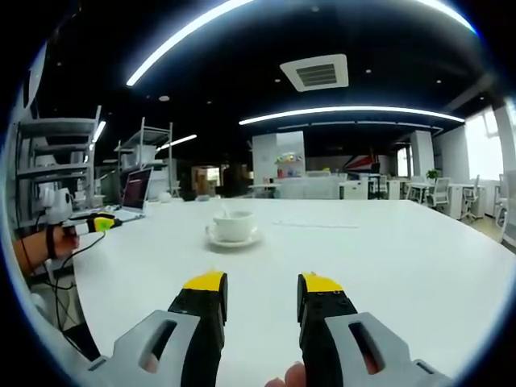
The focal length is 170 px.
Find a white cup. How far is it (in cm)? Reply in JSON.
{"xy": [235, 227], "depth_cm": 36.2}
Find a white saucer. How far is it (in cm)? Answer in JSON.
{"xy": [256, 235], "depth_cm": 42.2}
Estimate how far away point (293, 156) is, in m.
4.165
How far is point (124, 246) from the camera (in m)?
0.337
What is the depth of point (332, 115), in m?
4.077
